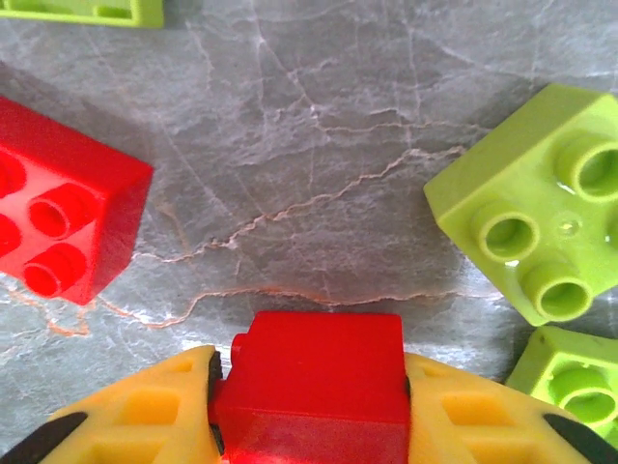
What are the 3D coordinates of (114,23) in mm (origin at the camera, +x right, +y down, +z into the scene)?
(-34, -35, 64)

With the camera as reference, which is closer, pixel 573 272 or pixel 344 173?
pixel 573 272

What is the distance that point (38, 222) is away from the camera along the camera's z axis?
0.075 metres

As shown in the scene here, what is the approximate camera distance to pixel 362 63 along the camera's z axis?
0.074 metres

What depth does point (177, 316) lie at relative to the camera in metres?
0.109

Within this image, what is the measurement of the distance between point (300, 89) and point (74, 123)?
0.177ft

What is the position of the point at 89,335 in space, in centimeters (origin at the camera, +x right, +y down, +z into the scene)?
(-7.0, 3.4, 11.7)

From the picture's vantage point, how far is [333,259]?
0.310ft

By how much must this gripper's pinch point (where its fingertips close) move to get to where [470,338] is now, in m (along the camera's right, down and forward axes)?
(0.042, -0.006, 0.006)

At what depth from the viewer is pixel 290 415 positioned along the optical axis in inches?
2.75

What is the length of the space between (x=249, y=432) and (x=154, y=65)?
0.078m

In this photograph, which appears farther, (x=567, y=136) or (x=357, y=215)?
(x=357, y=215)

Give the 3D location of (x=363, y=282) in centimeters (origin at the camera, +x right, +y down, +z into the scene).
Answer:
(1.3, 1.4, 9.6)

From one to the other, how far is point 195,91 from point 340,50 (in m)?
0.032

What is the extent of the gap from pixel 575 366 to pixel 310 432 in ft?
0.216

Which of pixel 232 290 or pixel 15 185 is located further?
pixel 232 290

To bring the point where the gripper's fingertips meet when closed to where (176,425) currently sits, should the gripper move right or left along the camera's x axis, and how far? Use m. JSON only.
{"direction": "left", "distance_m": 0.022}

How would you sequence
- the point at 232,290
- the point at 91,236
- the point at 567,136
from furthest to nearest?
1. the point at 232,290
2. the point at 91,236
3. the point at 567,136

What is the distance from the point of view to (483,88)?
0.241ft

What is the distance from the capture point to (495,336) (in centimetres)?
9.8

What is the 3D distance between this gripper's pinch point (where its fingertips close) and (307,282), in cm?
2.2

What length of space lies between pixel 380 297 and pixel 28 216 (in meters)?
0.080

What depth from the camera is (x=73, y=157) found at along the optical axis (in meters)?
0.079

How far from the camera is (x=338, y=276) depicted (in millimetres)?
96

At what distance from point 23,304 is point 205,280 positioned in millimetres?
62

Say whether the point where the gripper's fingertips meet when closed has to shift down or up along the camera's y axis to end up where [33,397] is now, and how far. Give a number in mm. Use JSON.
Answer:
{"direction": "down", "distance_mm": 26}

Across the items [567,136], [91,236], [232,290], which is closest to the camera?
[567,136]
